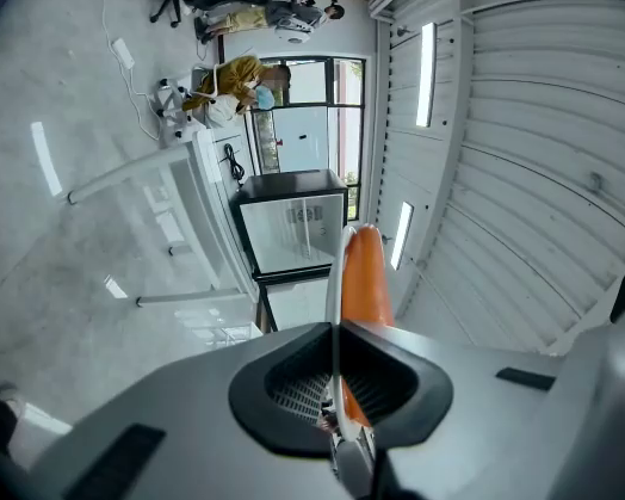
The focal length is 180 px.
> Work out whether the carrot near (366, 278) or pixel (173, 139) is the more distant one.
pixel (173, 139)
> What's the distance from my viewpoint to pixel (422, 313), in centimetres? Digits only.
275.2
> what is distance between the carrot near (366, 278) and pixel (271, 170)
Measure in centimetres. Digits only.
371.4
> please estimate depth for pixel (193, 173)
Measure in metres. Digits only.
0.525
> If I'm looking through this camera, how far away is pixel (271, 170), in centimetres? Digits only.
336.5
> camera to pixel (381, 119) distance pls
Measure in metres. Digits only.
2.718
